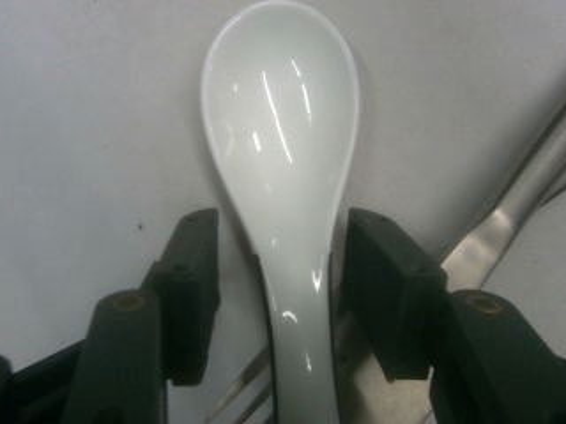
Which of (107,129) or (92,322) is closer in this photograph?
(92,322)

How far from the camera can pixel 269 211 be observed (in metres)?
0.099

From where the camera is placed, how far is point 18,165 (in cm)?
11.3

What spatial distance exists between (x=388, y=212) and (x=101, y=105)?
0.093 meters

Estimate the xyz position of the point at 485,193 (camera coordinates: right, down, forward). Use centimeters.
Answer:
(5.8, -0.5, 11.7)

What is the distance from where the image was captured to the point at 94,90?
11.5cm

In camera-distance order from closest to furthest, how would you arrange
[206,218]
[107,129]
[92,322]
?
1. [92,322]
2. [206,218]
3. [107,129]

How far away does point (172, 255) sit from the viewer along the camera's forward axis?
0.074 meters

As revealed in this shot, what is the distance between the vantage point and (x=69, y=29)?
0.117 m

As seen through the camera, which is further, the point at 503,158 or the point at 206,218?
the point at 503,158

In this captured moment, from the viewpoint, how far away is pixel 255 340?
0.111 meters

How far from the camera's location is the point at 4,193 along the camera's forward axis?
0.112m

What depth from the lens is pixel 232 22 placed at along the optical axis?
0.332 ft

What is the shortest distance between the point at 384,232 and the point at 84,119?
95 millimetres

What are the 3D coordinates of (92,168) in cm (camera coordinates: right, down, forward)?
(-5.9, -1.3, 11.4)

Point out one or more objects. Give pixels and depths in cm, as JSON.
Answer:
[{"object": "white spoon", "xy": [283, 151], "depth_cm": 10.4}]

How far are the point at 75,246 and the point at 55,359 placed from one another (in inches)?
2.39

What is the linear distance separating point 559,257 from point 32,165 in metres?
0.158
